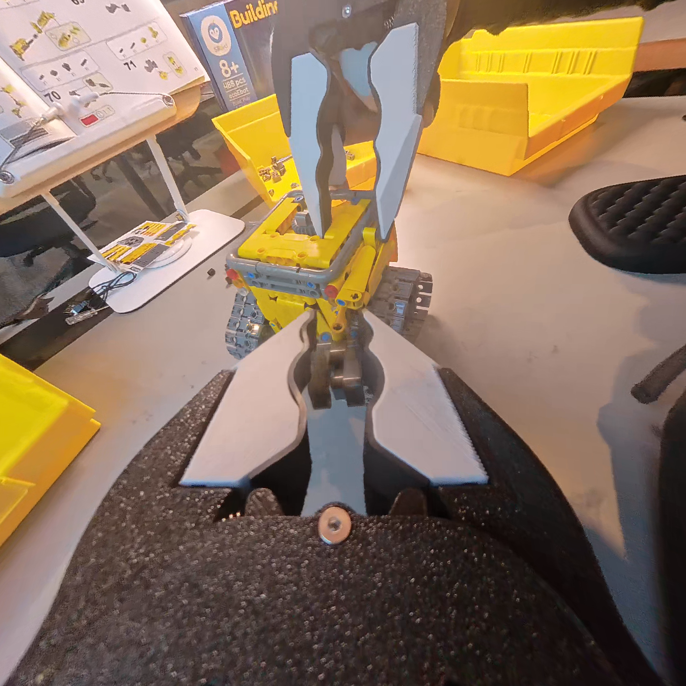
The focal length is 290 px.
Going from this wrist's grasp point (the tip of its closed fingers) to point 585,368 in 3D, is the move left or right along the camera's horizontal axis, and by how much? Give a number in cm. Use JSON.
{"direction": "right", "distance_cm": 18.1}

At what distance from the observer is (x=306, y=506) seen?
19.8cm

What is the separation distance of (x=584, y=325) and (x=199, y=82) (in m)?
0.527

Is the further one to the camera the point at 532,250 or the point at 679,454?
the point at 532,250

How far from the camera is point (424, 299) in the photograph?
235 mm

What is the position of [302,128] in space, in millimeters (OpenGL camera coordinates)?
(-24, 128, -172)

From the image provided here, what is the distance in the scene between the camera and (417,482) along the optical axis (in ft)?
0.214

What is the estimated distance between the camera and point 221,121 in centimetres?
52.0

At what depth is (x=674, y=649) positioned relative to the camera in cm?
12.9

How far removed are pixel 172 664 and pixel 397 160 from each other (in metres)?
0.194

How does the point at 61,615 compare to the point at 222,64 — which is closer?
the point at 61,615

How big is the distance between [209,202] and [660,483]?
0.685 meters

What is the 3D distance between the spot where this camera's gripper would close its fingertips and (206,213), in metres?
0.491

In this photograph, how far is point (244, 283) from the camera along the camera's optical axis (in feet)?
0.673

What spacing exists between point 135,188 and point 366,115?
2120 millimetres

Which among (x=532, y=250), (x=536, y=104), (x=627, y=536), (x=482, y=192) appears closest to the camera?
(x=627, y=536)

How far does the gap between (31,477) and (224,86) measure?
0.636m

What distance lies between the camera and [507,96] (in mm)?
326

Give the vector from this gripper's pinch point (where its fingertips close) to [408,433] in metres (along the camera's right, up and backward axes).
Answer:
(0.017, -0.038, 0.078)

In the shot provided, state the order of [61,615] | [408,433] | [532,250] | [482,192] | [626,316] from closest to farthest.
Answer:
1. [61,615]
2. [408,433]
3. [626,316]
4. [532,250]
5. [482,192]

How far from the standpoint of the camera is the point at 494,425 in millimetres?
77

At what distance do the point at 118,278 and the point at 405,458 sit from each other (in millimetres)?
507

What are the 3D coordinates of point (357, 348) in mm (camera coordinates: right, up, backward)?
(8, -3, -152)

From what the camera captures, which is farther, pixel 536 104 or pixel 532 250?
pixel 536 104

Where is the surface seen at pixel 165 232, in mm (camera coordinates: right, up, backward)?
(-298, 185, -483)

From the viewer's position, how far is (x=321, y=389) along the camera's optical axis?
0.474 ft

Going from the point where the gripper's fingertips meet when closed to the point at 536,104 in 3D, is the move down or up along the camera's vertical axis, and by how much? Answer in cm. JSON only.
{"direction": "up", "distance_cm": 37.4}
